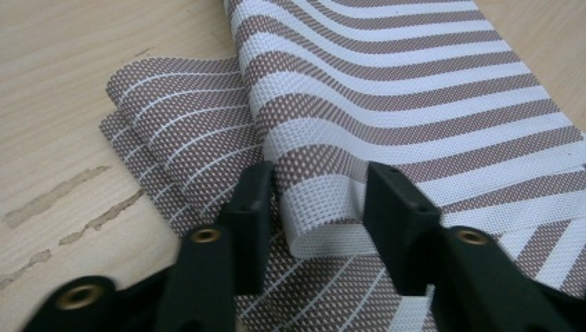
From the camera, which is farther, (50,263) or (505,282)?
(50,263)

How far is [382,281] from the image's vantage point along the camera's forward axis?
100 mm

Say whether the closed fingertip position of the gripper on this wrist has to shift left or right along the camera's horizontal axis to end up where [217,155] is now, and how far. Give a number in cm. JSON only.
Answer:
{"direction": "left", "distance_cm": 4.2}

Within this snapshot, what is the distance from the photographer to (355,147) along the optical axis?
0.435 feet

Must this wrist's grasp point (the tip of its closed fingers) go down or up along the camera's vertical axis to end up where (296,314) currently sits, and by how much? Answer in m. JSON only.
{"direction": "down", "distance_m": 0.039}

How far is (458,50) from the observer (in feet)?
0.72

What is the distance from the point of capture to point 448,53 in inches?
8.50

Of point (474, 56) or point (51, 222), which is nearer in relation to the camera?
point (51, 222)

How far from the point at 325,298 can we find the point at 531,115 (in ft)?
0.65

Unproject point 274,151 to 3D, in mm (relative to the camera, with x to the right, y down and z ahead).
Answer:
(-6, -5, 98)

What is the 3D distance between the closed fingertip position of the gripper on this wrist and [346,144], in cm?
1.9

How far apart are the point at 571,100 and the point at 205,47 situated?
257mm

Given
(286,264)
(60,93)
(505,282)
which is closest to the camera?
(505,282)

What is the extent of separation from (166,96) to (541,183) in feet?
0.70

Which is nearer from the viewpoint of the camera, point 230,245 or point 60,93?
point 230,245

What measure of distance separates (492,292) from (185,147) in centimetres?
11.6

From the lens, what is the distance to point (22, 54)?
0.17 meters

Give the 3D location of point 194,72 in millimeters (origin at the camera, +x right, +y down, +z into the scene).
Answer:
(-51, -48, 155)

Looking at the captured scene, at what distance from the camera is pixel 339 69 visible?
0.19 metres

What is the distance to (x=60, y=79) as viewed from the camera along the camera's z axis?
169 millimetres

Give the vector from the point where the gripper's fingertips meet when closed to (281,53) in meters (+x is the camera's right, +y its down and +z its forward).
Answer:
(-0.014, -0.054, 0.009)

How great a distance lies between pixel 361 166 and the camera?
0.429ft

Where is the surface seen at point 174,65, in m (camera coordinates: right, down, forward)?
(-0.059, -0.050, 0.149)

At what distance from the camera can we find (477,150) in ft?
0.60

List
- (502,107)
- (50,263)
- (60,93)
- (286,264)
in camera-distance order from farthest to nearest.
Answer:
(502,107) > (60,93) > (50,263) > (286,264)

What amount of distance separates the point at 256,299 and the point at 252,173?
43 millimetres
